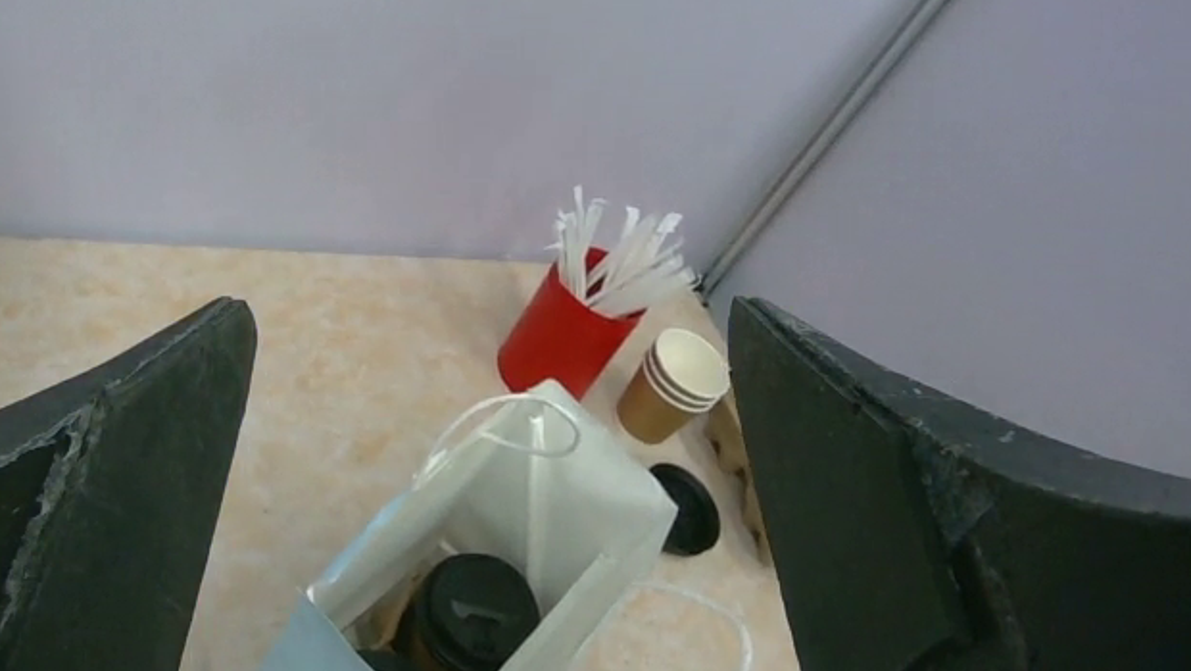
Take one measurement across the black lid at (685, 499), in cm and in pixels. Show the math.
Actual span ~ 8.5 cm
Endpoints: (680, 468), (695, 553)
Span in the image = sqrt((695 - 680)**2 + (553 - 468)**2) = 86 px
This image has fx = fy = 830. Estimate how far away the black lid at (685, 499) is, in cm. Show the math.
Depth = focal length * actual span / span in the image = 830 * 8.5 / 86 = 82.0 cm
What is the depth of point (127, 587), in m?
0.099
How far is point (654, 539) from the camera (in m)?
0.496
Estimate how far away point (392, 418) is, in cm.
80.9
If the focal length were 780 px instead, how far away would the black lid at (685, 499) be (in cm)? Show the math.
Depth = focal length * actual span / span in the image = 780 * 8.5 / 86 = 77.1 cm
